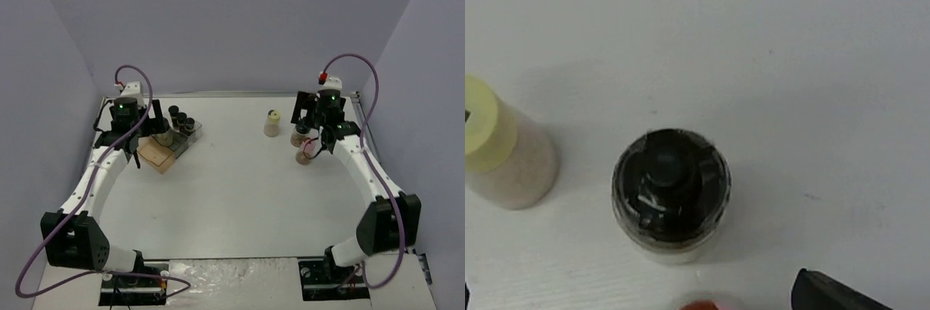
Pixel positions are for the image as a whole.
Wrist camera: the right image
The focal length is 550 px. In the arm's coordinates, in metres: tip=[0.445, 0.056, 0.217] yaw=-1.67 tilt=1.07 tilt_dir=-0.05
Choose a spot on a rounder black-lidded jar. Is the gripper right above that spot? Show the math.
Rounder black-lidded jar: at (669, 189)
Going straight down, the gripper lands at: (663, 305)
Error right in the picture: about 0.009 m
Error up in the picture: about 0.046 m
Picture right, in the arm's axes = (cos(yaw), sin(yaw)) = (cos(-1.67), sin(-1.67)) = (-0.099, -0.995)
Picture up, in the arm's axes = (-sin(yaw), cos(yaw)) = (0.995, -0.099)
Move = error right * picture right + error up * picture up = 0.009 * (-0.099, -0.995) + 0.046 * (0.995, -0.099) = (0.045, -0.014) m
Goal = tip + move = (0.445, 0.056) + (0.045, -0.014) = (0.490, 0.042) m
Length of the move = sqrt(0.045^2 + (-0.014)^2) = 0.047 m
Lined up (within 0.02 m)? 0.047 >= 0.02, so no
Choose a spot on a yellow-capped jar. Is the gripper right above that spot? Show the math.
Yellow-capped jar: at (483, 135)
Going straight down, the gripper lands at: (663, 305)
Error right in the picture: about -0.086 m
Error up in the picture: about 0.083 m
Picture right, in the arm's axes = (cos(yaw), sin(yaw)) = (cos(-1.67), sin(-1.67)) = (-0.099, -0.995)
Picture up, in the arm's axes = (-sin(yaw), cos(yaw)) = (0.995, -0.099)
Move = error right * picture right + error up * picture up = -0.086 * (-0.099, -0.995) + 0.083 * (0.995, -0.099) = (0.091, 0.077) m
Goal = tip + move = (0.445, 0.056) + (0.091, 0.077) = (0.536, 0.133) m
Length of the move = sqrt(0.091^2 + 0.077^2) = 0.119 m
Lined up (within 0.02 m)? 0.119 >= 0.02, so no
